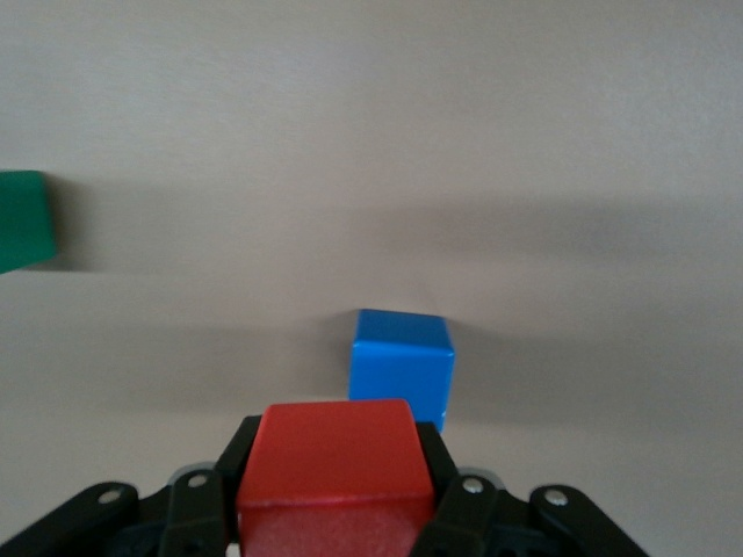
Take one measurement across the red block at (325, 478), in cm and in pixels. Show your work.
Physical span ≈ 5.0 cm
Edges: (242, 478), (431, 478)
Span in the image = 431 - 242 = 189 px
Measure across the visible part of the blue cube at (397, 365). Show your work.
Physical span ≈ 5.1 cm
Edges: (350, 358), (452, 375)
Span in the image = sqrt((452 - 350)^2 + (375 - 358)^2) = 103 px
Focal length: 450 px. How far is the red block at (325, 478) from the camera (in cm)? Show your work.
Distance = focal length * physical span / span in the image = 450 * 5.0 / 189 = 11.9 cm
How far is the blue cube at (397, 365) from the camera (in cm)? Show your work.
Distance = focal length * physical span / span in the image = 450 * 5.1 / 103 = 22.3 cm
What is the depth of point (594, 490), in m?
0.297
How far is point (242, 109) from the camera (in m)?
0.236
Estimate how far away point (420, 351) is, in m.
0.222
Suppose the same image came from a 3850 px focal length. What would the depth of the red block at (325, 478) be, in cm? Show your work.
Distance = focal length * physical span / span in the image = 3850 * 5.0 / 189 = 101.9 cm
